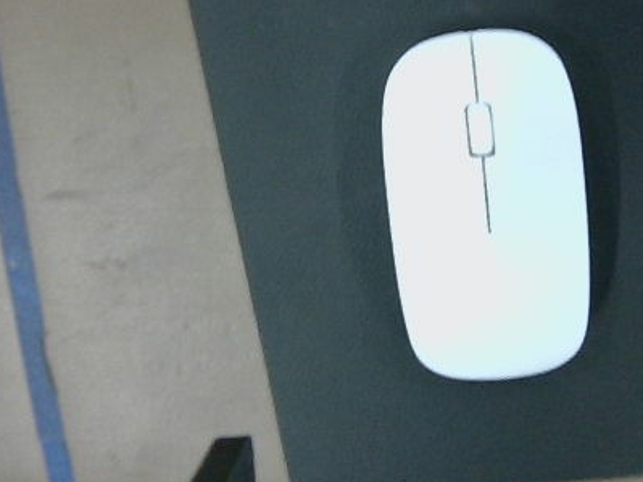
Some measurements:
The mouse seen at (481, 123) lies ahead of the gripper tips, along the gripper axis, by 7 cm.
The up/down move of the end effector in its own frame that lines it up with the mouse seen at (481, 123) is 7 cm up.
